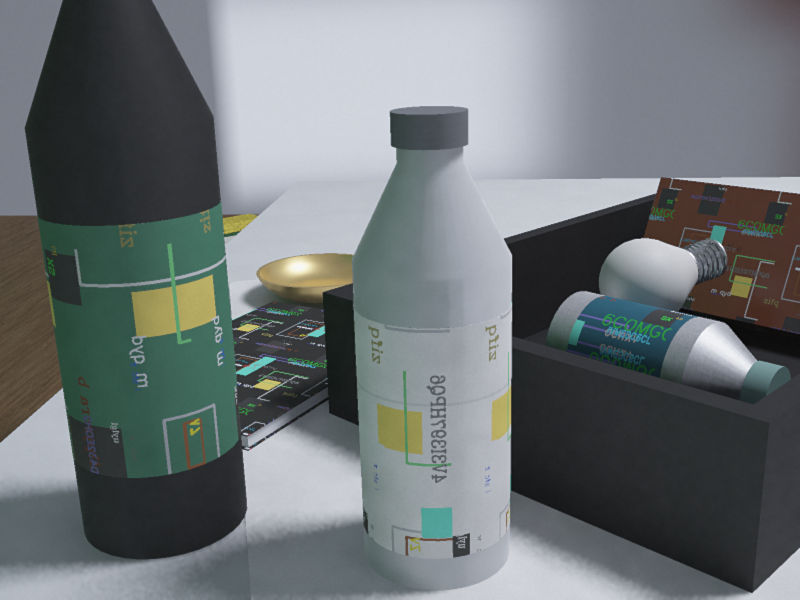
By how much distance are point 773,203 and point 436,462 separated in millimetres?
382

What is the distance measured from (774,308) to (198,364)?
1.316ft

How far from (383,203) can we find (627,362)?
20.7cm

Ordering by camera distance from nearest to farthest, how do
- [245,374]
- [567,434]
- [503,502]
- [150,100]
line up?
1. [150,100]
2. [503,502]
3. [567,434]
4. [245,374]

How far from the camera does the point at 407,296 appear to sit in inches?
13.68

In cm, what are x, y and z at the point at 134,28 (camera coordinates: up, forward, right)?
(10.6, 36.4, -10.3)

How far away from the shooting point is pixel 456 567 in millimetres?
382

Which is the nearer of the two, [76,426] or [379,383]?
[379,383]

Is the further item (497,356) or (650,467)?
(650,467)

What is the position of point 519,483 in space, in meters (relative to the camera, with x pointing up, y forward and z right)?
(-0.089, 0.455, 0.058)

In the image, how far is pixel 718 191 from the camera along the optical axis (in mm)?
664

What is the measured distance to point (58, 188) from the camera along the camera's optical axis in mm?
366

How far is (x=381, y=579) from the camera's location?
0.393 metres

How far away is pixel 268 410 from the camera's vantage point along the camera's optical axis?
0.537 meters

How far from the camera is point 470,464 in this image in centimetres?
37.0

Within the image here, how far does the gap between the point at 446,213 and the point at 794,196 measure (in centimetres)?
37.4

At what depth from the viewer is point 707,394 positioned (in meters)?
0.380
